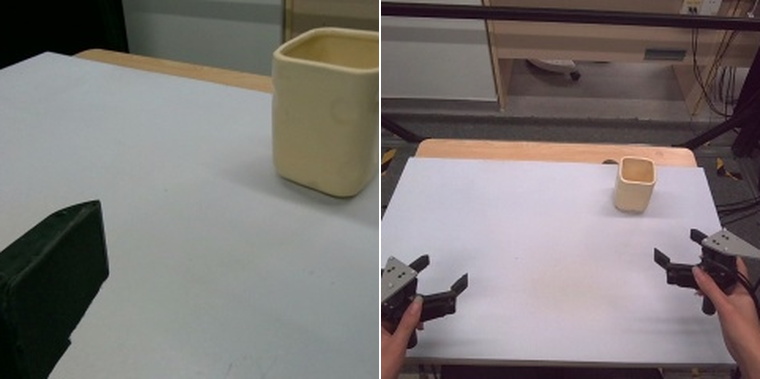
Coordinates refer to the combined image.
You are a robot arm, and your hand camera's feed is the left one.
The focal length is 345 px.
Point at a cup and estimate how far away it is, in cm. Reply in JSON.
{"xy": [338, 109], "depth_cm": 22.9}
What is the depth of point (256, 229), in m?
0.263
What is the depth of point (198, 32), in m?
1.628
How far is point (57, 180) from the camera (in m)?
0.329
